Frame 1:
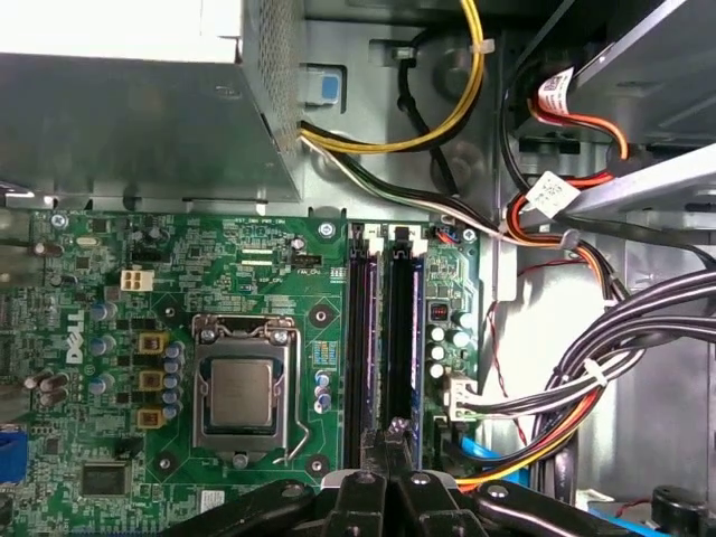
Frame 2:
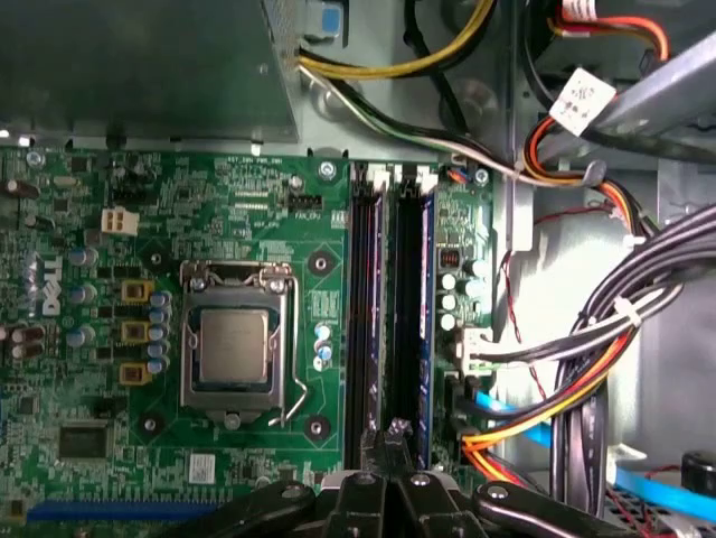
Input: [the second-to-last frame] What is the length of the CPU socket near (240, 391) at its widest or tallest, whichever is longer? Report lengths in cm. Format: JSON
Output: {"result_cm": 7}
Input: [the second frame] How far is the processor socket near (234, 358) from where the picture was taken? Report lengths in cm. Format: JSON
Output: {"result_cm": 20}
